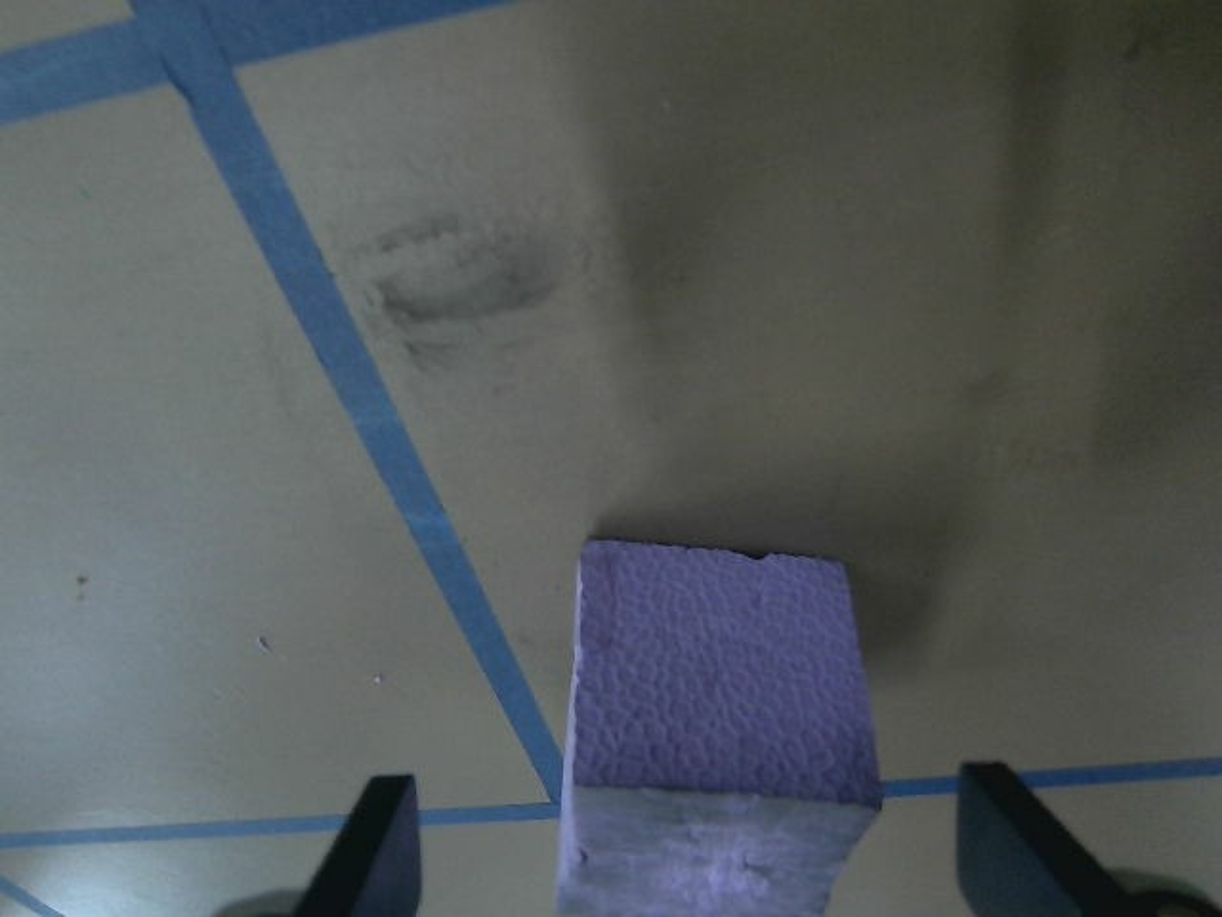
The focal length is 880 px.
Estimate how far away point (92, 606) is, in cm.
22.1
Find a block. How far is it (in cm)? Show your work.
Location: (722, 717)
Edge pixels: (568, 727), (875, 748)
Size in pixels = sqrt((875 - 568)^2 + (748 - 727)^2) = 308 px
Actual size ≈ 5.6 cm
Distance from the camera = focal length * actual size / size in pixels = 880 * 5.6 / 308 = 16.0 cm
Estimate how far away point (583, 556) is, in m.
0.191
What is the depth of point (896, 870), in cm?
30.2
